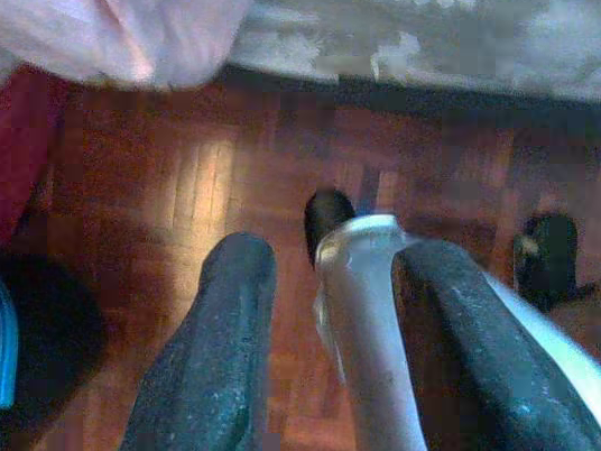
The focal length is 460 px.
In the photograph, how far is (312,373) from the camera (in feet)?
2.206

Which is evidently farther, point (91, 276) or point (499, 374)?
point (91, 276)

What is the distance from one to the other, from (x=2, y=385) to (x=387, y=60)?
48.4cm

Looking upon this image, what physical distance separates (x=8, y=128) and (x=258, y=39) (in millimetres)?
369

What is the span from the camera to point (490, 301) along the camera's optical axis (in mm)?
72

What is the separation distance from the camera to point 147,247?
670mm

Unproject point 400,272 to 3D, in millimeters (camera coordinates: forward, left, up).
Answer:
(98, -22, -10)

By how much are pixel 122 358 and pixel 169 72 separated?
0.550 m

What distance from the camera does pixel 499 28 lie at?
0.866ft

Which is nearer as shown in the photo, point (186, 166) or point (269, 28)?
point (269, 28)

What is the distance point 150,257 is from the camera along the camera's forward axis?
2.204ft

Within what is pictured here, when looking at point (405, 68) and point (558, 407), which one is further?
point (405, 68)

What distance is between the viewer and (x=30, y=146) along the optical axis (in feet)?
1.907

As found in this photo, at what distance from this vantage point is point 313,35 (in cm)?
30.8

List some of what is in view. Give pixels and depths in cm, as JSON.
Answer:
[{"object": "wooden floor", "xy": [164, 191], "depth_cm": 65.7}]

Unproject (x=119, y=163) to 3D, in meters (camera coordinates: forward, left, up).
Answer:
(0.653, 0.262, 0.090)

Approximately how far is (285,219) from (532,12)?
444mm

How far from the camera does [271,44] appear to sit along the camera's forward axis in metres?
0.334
